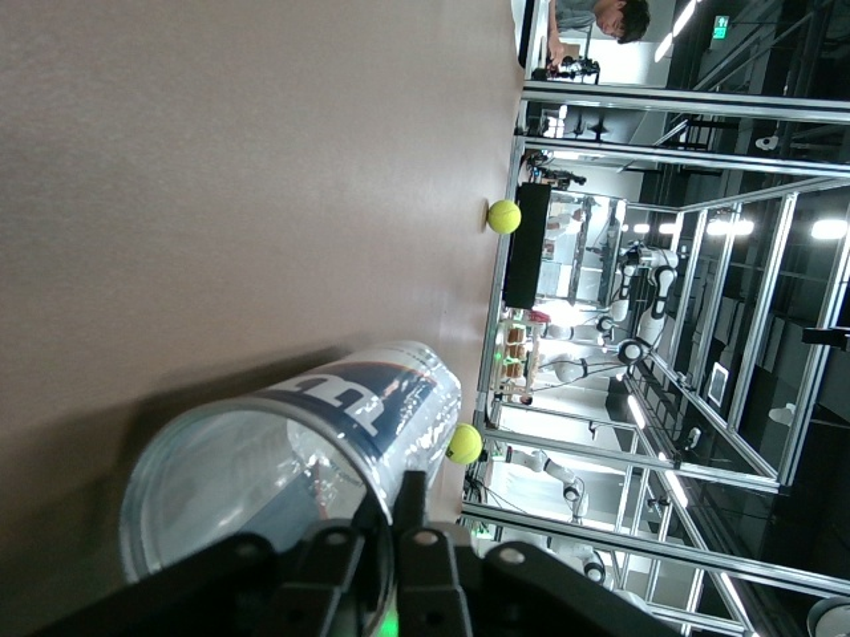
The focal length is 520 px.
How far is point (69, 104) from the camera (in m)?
0.11
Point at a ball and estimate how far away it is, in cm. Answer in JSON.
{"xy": [465, 447], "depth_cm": 84.5}
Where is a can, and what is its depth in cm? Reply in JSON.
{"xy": [287, 457], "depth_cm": 20.6}
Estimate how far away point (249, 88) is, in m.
0.17
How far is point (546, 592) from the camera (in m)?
0.10
